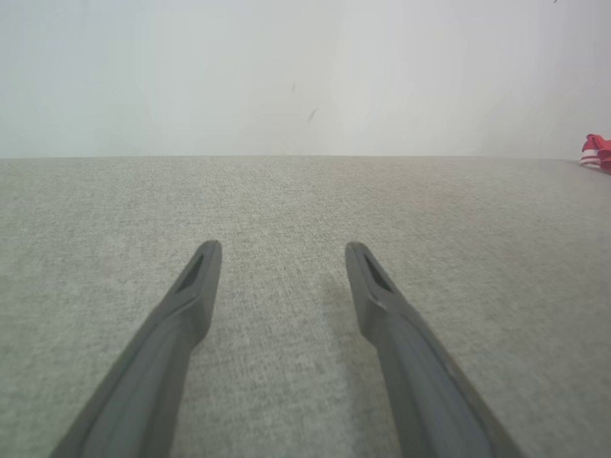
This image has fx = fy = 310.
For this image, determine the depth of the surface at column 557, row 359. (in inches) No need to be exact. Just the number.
4
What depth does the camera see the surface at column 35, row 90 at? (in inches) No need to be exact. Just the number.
12
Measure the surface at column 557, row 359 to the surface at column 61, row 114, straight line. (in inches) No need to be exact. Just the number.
18
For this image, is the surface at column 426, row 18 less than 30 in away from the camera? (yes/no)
Yes
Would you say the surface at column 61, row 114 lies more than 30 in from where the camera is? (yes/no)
No
